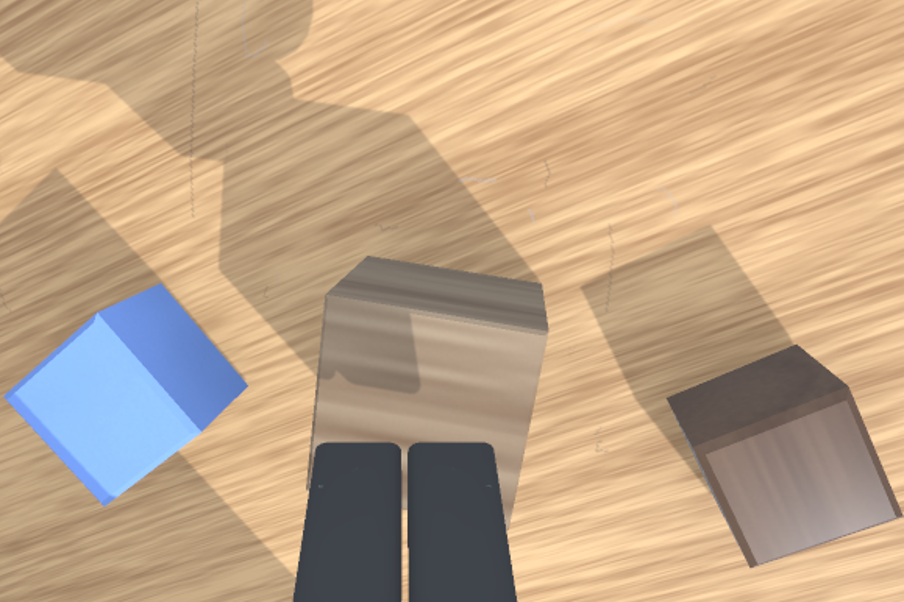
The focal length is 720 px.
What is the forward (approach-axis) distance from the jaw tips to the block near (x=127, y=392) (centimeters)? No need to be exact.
I'd say 3 cm.
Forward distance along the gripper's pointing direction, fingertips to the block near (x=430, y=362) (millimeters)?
20 mm.
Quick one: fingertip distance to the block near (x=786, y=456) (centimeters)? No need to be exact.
About 7 cm from the block near (x=786, y=456).
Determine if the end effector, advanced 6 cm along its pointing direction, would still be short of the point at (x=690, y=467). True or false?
false
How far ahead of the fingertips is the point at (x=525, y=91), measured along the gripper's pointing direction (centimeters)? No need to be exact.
About 7 cm, forward only.
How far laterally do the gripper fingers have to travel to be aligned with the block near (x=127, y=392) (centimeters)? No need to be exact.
5 cm left, more or less.
